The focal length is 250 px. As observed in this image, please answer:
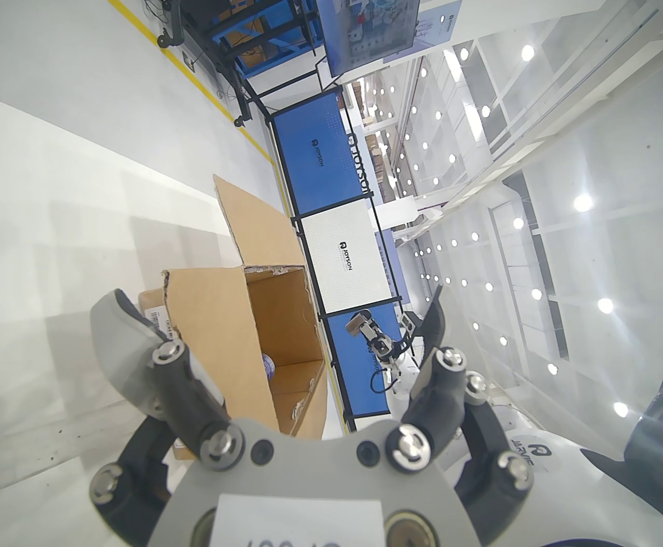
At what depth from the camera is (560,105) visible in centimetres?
275.5

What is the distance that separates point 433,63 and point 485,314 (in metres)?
5.443

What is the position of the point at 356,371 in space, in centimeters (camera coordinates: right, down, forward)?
(53.8, 127.3, 338.1)

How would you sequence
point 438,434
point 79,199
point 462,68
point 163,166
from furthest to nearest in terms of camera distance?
point 462,68, point 163,166, point 79,199, point 438,434

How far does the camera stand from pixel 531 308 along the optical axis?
4500 mm

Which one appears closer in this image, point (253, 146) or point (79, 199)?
point (79, 199)

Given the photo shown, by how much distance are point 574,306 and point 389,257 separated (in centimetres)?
311.9

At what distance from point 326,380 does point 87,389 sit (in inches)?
16.68

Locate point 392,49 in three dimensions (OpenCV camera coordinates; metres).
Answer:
(0.697, -2.088, 2.152)

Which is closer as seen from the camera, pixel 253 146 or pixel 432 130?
pixel 253 146

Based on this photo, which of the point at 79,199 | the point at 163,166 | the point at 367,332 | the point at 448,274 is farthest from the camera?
the point at 448,274

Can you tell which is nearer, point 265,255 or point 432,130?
point 265,255

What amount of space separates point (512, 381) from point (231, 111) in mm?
6978

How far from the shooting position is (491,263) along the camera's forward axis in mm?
5323

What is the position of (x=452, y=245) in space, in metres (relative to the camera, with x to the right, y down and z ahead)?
(3.548, -0.841, 6.381)

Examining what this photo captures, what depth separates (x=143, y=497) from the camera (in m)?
0.063

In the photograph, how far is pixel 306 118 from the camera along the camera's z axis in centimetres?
332.3

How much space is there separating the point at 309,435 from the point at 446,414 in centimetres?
37.6

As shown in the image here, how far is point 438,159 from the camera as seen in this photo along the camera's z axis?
558.8cm

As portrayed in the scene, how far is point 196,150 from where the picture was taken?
5.448 feet

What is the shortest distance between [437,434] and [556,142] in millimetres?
5206

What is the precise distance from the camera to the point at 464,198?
503.4 centimetres

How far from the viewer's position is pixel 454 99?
437.4 centimetres
